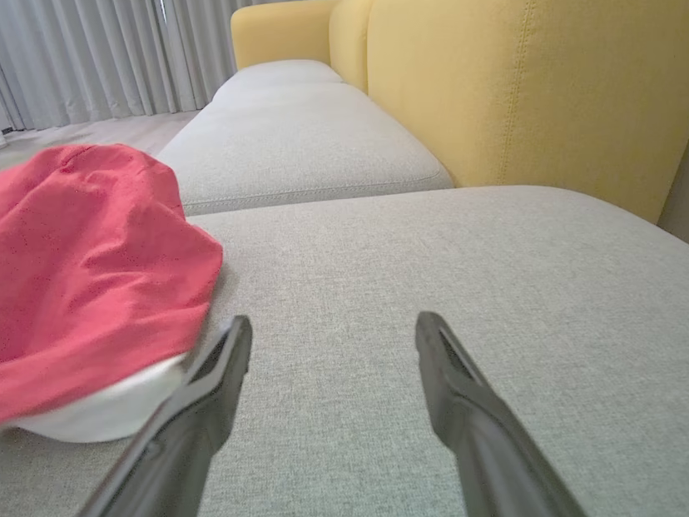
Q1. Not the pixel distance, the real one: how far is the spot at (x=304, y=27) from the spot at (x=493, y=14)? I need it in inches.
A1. 87.8 in.

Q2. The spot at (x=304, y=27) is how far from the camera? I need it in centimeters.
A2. 250.9 cm.

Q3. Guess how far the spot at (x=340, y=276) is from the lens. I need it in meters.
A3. 0.325 m.

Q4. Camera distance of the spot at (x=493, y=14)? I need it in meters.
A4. 0.580 m.

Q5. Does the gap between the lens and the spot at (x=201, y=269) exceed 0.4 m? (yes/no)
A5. No.

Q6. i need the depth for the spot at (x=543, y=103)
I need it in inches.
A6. 22.4 in.

